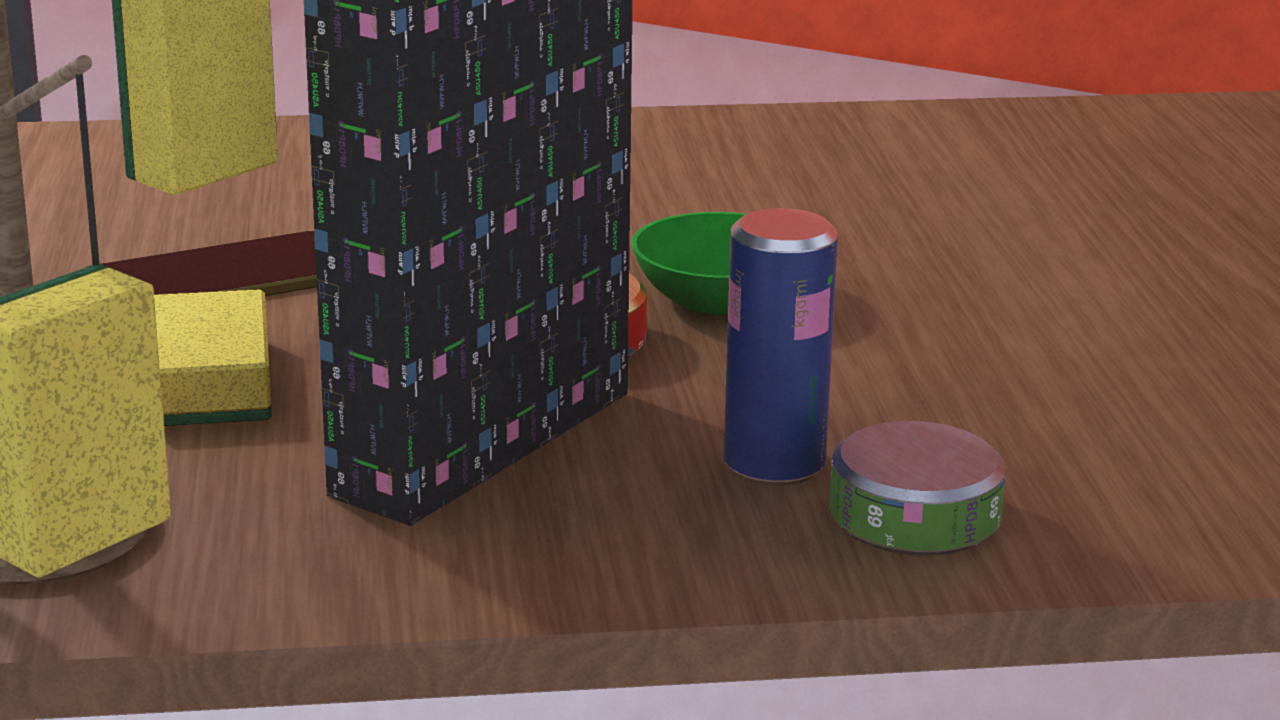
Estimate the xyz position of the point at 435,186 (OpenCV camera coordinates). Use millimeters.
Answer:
(-96, -81, 1094)

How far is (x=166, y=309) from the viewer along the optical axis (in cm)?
130.3

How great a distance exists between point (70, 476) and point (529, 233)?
31.2cm

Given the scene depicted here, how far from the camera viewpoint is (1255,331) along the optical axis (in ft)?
4.529

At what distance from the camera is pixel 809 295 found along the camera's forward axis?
114.6cm

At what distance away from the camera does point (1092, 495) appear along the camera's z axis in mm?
1185

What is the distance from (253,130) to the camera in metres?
1.071

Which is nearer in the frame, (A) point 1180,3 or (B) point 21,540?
(B) point 21,540

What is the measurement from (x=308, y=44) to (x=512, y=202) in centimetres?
13.5

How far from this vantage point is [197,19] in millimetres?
1027

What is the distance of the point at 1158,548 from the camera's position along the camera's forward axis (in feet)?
3.725

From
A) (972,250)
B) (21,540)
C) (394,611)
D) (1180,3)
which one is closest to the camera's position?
(21,540)

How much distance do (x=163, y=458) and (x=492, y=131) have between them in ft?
0.816

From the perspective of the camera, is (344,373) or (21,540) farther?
(344,373)

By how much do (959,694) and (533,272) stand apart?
128.2cm

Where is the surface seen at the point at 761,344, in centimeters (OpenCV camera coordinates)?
(6.0, -0.8, 115.6)

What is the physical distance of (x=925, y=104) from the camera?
5.800 ft
